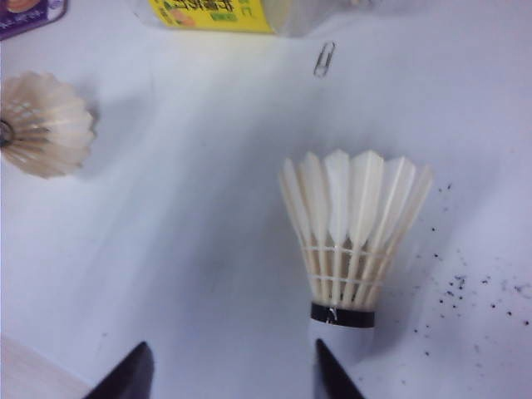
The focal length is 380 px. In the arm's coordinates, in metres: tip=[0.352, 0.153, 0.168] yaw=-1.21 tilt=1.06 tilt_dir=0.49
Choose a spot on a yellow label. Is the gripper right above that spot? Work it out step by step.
Yellow label: at (200, 14)
Where the gripper would land: (296, 372)
Offset right in the image: about -0.056 m
Offset up in the image: about 0.214 m
Image right, in the arm's axes = (cos(yaw), sin(yaw)) = (cos(-1.21), sin(-1.21)) = (0.353, -0.936)
Image up, in the arm's axes = (-sin(yaw), cos(yaw)) = (0.936, 0.353)
Move = offset right * image right + offset up * image up = -0.056 * (0.353, -0.936) + 0.214 * (0.936, 0.353) = (0.181, 0.128) m
Target = tip + move = (0.352, 0.153) + (0.181, 0.128) = (0.533, 0.281) m
Distance to move = sqrt(0.181^2 + 0.128^2) = 0.222 m
Lined up (within 0.02 m)? 0.222 >= 0.02, so no
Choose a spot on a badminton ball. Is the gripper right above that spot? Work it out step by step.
Badminton ball: at (46, 136)
Where the gripper would land: (296, 372)
Offset right in the image: about -0.157 m
Offset up in the image: about 0.135 m
Image right, in the arm's axes = (cos(yaw), sin(yaw)) = (cos(-1.21), sin(-1.21)) = (0.353, -0.936)
Image up, in the arm's axes = (-sin(yaw), cos(yaw)) = (0.936, 0.353)
Move = offset right * image right + offset up * image up = -0.157 * (0.353, -0.936) + 0.135 * (0.936, 0.353) = (0.071, 0.195) m
Target = tip + move = (0.352, 0.153) + (0.071, 0.195) = (0.423, 0.348) m
Distance to move = sqrt(0.071^2 + 0.195^2) = 0.208 m
Lined up (within 0.02 m)? 0.208 >= 0.02, so no
